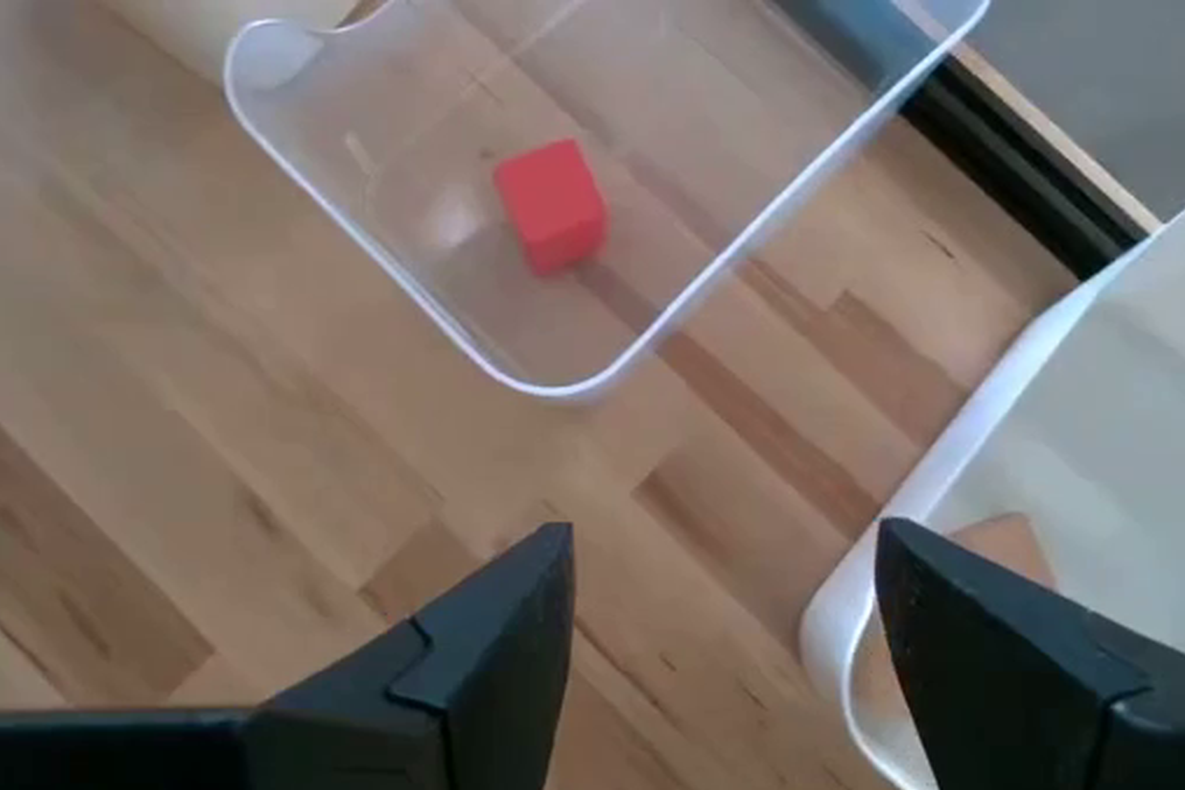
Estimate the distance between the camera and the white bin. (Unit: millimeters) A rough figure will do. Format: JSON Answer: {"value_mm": 286}
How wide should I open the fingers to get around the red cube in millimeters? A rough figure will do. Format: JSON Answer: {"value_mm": 31}
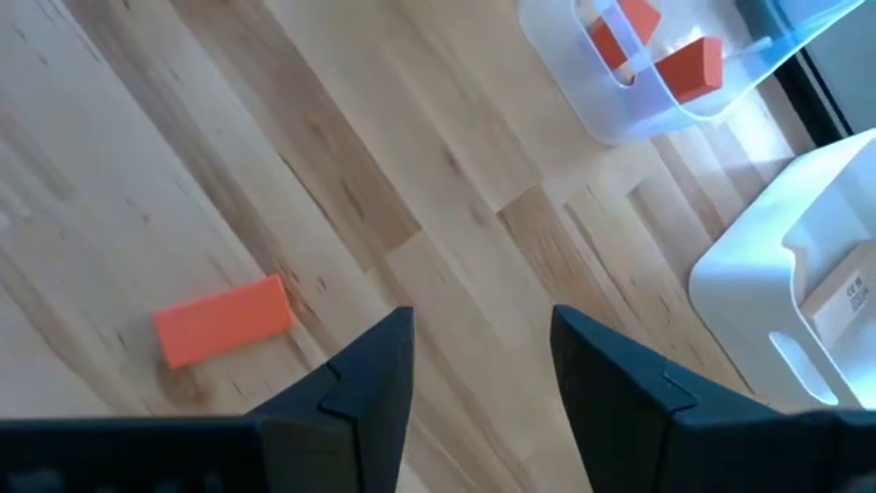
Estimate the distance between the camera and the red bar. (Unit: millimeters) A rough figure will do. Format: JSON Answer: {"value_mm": 223}
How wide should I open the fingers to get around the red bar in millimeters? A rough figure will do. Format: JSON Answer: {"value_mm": 31}
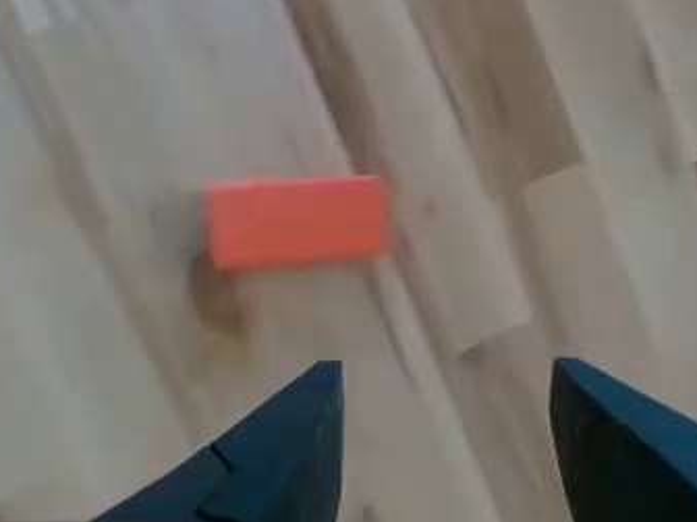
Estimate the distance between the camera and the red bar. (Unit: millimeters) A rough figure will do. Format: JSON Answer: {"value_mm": 236}
